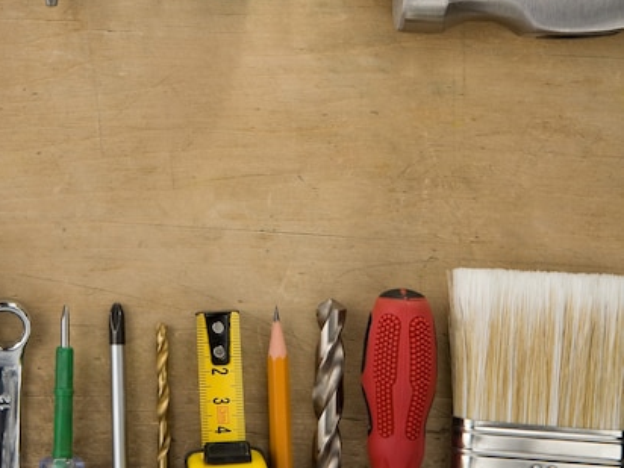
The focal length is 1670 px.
<question>Is it more than 10 in from the camera to the green plastic handle near (64,403)? Write 1 for yes and 0 for no.</question>
<answer>1</answer>
<question>Let me know the depth of point (297,123).</question>
<answer>Roughly 23.8 in.</answer>
<question>Depth of the yellow tape measure near (220,376) from the viewer?</question>
<answer>I'd say 23.0 in.</answer>
<question>Estimate the distance between the camera and point (91,330).</question>
<answer>About 23.7 in.</answer>
<question>Quick one: depth of point (65,318)?</question>
<answer>23.5 in or so.</answer>
